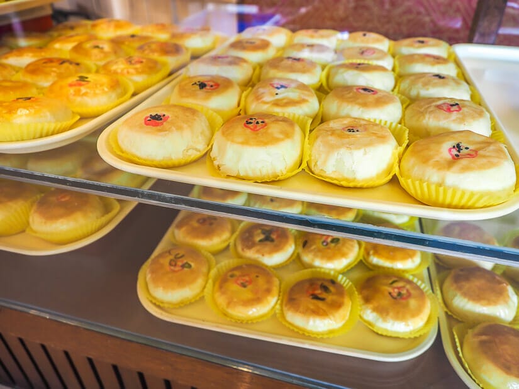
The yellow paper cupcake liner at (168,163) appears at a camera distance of 0.432 meters.
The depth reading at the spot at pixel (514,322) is 0.499 meters.
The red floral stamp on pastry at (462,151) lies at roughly 0.403 meters from the camera.
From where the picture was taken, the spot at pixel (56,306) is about 0.527 meters away.
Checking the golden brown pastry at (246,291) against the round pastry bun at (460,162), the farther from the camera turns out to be the golden brown pastry.
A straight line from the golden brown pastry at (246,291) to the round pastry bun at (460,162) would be 0.227 meters long.
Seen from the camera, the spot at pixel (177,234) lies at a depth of 0.584 meters.
